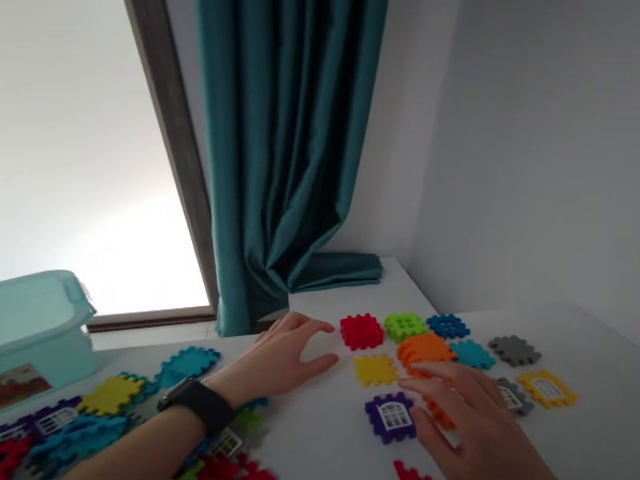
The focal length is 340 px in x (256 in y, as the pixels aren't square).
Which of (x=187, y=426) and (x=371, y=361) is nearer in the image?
(x=187, y=426)

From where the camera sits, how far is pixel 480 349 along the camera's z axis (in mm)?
471

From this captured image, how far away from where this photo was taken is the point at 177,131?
86.7 centimetres

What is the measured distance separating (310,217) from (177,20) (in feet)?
2.304

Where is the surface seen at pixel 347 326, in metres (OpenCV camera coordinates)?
(0.041, 0.164, 0.490)

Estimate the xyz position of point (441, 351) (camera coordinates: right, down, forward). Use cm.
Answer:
(15.4, 18.5, 42.4)

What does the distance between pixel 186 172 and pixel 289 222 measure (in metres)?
0.353

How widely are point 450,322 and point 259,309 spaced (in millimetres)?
746

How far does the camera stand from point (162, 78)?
776mm

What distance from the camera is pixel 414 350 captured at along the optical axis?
428 millimetres

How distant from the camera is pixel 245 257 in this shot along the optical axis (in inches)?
39.47

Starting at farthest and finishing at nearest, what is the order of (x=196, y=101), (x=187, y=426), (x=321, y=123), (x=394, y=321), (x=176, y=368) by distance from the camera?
(x=196, y=101) → (x=321, y=123) → (x=394, y=321) → (x=176, y=368) → (x=187, y=426)

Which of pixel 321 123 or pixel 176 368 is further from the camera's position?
pixel 321 123

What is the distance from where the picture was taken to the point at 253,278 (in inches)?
41.92

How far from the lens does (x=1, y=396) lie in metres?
0.396

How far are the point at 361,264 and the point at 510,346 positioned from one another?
2.068 feet

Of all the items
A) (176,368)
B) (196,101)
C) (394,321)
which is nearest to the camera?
(176,368)

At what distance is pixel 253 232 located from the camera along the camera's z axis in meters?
0.941

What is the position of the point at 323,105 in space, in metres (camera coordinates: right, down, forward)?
(0.008, -0.379, 0.692)

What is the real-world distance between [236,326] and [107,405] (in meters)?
0.771

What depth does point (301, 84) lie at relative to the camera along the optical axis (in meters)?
0.718

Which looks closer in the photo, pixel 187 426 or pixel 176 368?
pixel 187 426

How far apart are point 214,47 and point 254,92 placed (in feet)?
0.394
